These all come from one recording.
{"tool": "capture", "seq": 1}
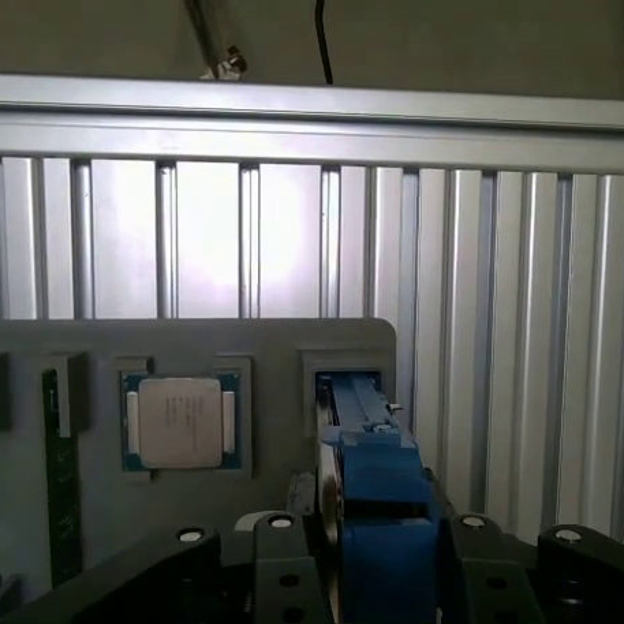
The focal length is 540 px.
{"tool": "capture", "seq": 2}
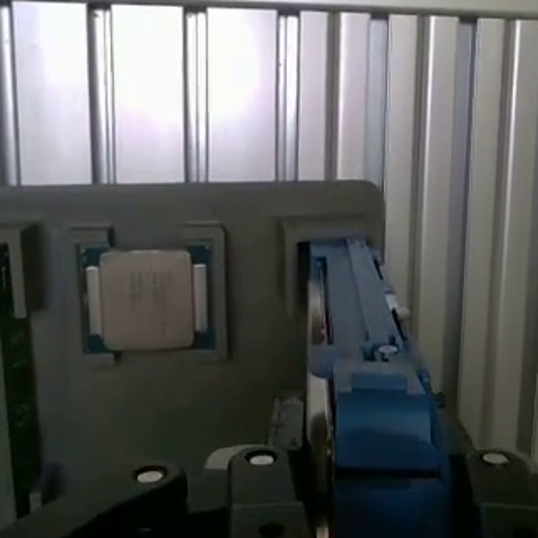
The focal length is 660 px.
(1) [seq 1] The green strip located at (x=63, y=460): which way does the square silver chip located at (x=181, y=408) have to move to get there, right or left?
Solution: left
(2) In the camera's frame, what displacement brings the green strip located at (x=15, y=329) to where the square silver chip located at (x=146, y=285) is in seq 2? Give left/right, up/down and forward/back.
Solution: right by 5 cm, up by 2 cm, forward by 0 cm
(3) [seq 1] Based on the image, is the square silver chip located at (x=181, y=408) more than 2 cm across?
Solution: yes
